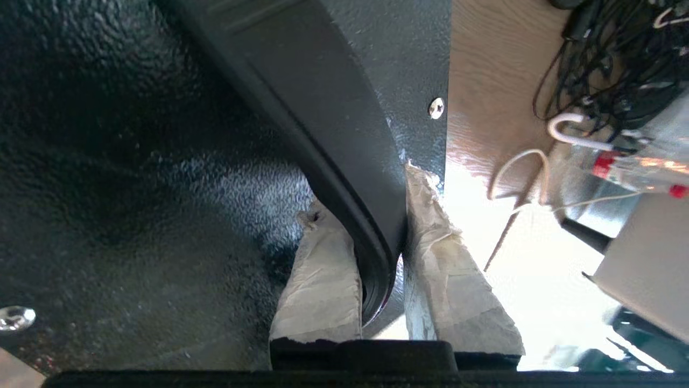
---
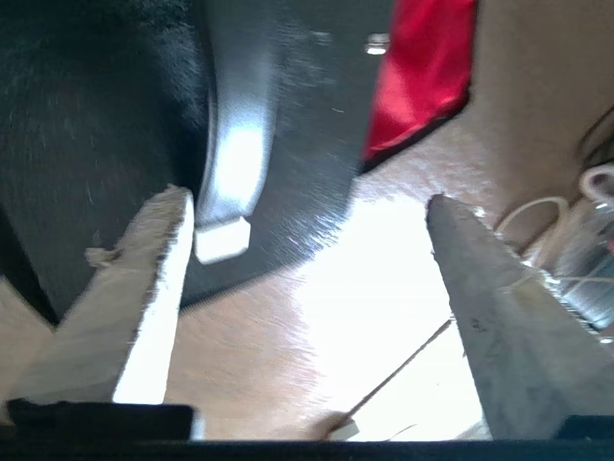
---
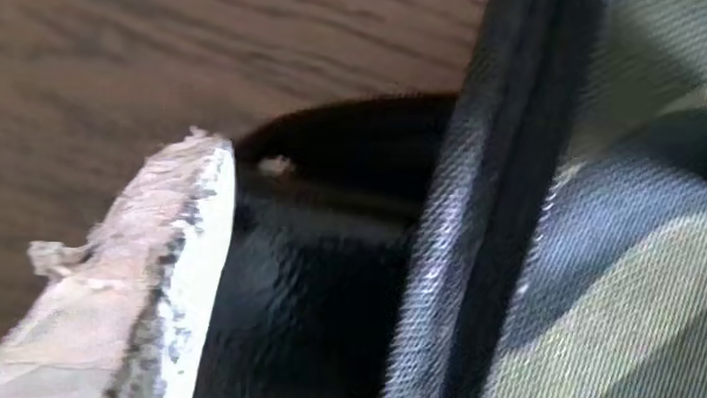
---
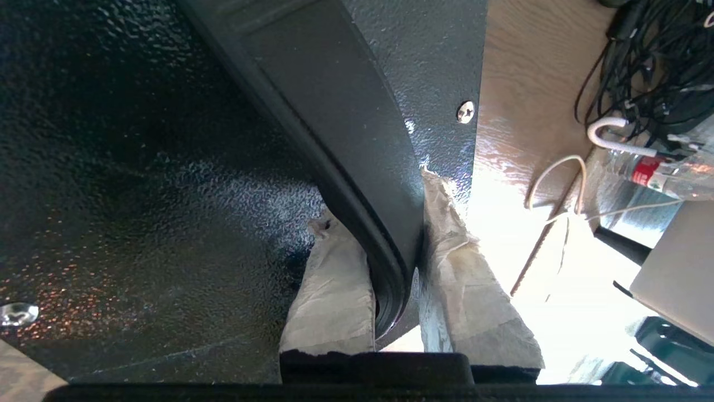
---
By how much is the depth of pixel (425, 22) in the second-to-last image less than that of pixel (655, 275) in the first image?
0.442 metres.
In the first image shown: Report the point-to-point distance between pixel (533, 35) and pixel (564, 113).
~0.183 metres.
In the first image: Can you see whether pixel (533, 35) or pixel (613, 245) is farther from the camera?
Pixel (613, 245).
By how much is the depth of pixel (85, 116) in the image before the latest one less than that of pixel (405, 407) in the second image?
0.723 metres.
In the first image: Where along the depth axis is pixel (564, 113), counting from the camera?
~0.674 metres.
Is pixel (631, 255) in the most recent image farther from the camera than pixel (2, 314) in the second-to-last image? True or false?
True.
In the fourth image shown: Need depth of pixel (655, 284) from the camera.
~0.782 metres.
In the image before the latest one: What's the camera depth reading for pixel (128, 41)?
~0.293 metres.
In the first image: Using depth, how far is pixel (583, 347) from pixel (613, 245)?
~1.595 metres.
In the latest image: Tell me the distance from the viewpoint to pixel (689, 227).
~0.754 metres.
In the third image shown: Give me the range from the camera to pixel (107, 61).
~0.294 metres.
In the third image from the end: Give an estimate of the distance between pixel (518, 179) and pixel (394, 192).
~0.246 metres.
